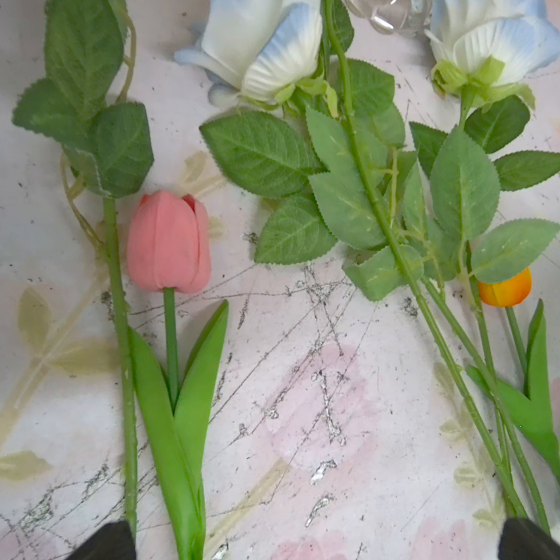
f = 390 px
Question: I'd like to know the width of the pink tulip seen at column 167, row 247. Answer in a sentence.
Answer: I'd say 1.3 inches.

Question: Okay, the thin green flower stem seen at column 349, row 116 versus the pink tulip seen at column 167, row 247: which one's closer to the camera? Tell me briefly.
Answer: The pink tulip, it seems.

